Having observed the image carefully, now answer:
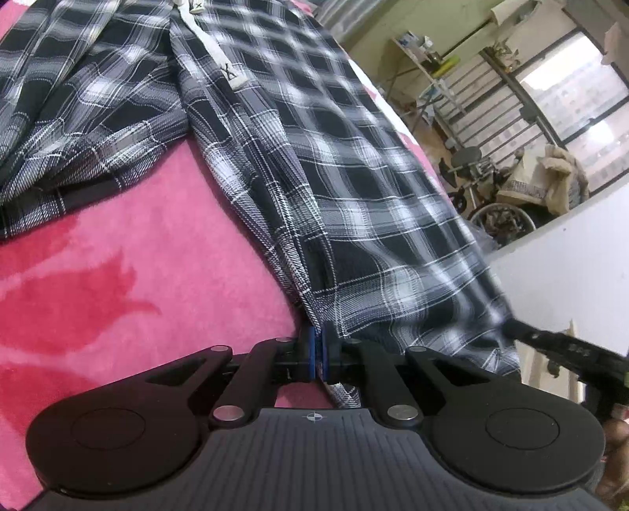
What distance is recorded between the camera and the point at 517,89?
2079 mm

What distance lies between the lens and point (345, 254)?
181 millimetres

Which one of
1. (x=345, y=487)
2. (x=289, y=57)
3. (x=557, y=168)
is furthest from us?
(x=557, y=168)

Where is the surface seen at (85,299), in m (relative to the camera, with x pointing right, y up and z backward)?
(-0.096, -0.017, -0.093)

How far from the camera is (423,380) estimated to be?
76 mm

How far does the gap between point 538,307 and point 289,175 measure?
131.4cm

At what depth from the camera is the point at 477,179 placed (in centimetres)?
161.8

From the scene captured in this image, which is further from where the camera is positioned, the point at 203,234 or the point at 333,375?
the point at 203,234

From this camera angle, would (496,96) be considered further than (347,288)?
Yes

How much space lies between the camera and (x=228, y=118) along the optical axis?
0.541 ft

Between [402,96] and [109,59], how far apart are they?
8.656 feet

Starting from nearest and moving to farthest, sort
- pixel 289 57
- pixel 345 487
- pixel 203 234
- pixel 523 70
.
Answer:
pixel 345 487 < pixel 203 234 < pixel 289 57 < pixel 523 70

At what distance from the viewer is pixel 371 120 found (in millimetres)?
305

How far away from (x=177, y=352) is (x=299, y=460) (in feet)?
0.282

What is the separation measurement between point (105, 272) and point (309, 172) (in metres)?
0.142

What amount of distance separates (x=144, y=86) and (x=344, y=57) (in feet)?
1.004

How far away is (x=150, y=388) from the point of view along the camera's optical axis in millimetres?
63

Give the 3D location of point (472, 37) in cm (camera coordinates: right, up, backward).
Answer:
(130.5, 185.9, -166.1)

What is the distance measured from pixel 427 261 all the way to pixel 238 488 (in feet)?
0.749

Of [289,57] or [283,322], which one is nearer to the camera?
[283,322]

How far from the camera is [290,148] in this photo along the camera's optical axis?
7.00 inches

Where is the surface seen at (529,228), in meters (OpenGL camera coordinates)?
(1.111, 0.161, -1.233)

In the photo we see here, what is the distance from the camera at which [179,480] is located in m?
0.038
